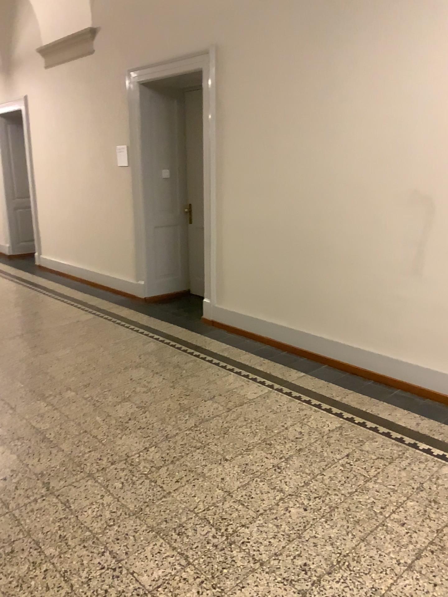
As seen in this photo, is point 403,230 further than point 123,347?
No

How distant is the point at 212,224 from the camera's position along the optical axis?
4.65 m

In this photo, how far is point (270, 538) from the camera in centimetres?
208

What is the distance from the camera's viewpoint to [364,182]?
3471 mm

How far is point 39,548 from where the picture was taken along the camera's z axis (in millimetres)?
2027

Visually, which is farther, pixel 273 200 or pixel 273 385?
pixel 273 200

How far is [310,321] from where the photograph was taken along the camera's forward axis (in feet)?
13.3

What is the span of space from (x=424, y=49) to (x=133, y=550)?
316 centimetres

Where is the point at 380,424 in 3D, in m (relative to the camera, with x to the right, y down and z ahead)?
(0.95, 0.80, 2.98)

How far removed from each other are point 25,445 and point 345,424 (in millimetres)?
1864

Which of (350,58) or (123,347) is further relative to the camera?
(123,347)

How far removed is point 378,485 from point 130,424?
4.77 ft

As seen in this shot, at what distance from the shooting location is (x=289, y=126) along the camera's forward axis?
386 cm

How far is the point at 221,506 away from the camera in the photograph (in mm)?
2275

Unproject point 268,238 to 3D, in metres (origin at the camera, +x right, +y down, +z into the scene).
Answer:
(0.39, -0.46, 4.22)

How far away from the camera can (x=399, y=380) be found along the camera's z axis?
3473mm

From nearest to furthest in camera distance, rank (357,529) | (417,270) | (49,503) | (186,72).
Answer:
1. (357,529)
2. (49,503)
3. (417,270)
4. (186,72)

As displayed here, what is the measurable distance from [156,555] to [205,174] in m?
3.39

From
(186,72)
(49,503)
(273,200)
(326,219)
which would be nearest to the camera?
(49,503)

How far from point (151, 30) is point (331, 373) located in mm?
3703

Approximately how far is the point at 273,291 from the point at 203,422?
62.0 inches

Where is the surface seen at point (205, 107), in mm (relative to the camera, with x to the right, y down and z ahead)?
(-160, -1672, 4469)

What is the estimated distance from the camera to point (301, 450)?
273 cm
